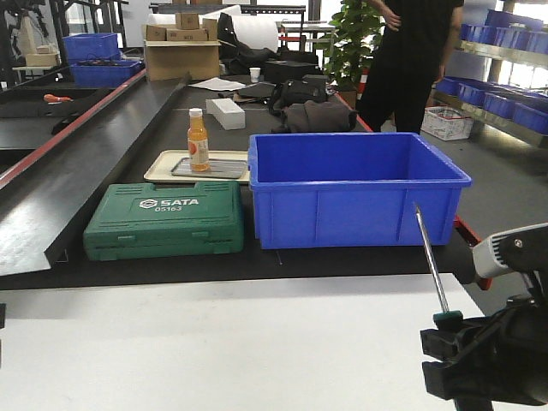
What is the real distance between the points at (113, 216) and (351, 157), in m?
0.662
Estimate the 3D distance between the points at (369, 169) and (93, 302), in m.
0.803
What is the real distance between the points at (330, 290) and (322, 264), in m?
0.072
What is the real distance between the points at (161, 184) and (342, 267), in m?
0.626
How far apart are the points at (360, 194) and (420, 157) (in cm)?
30.3
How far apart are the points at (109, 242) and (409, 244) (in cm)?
67.6
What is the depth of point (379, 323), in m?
0.822
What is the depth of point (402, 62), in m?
2.330
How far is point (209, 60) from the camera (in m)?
2.809
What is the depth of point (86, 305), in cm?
87.4
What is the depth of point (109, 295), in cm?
90.1
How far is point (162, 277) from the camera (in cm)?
93.1
